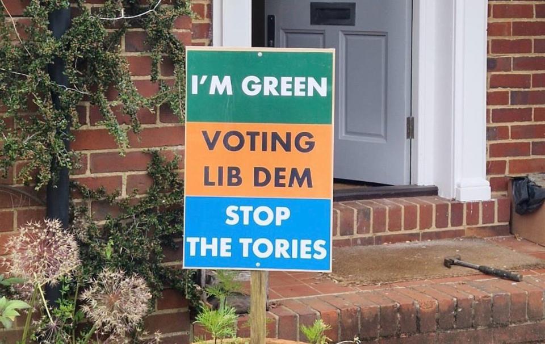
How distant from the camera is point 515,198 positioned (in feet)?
17.5

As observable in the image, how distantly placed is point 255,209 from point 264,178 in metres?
0.10

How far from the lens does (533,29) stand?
5.35m

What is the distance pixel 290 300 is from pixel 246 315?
29 centimetres

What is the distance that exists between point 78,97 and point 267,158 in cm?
96

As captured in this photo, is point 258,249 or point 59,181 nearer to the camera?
point 258,249

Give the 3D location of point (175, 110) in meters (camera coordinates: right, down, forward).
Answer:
(-0.39, -0.25, 3.77)

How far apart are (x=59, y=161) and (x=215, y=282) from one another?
0.91 metres

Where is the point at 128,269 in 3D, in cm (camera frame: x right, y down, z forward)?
(-58, 40, 379)

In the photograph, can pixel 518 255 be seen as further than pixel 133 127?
Yes

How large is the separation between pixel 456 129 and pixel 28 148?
8.47 feet

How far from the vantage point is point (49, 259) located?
10.4 feet

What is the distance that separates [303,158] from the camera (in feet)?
9.86

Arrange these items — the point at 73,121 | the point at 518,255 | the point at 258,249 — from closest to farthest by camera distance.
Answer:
the point at 258,249 → the point at 73,121 → the point at 518,255

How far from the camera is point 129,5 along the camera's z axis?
3.72 meters

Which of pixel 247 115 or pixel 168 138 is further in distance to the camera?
pixel 168 138

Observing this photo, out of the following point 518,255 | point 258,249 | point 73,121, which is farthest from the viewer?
point 518,255

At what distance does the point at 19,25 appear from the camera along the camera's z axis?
354 cm

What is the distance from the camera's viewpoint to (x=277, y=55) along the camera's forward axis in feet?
9.88

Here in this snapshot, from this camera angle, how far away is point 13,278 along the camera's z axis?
331 cm

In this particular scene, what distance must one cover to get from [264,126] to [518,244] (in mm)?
2644

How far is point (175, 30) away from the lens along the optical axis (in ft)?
12.7

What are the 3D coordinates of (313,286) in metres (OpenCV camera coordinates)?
(0.19, 0.54, 4.39)
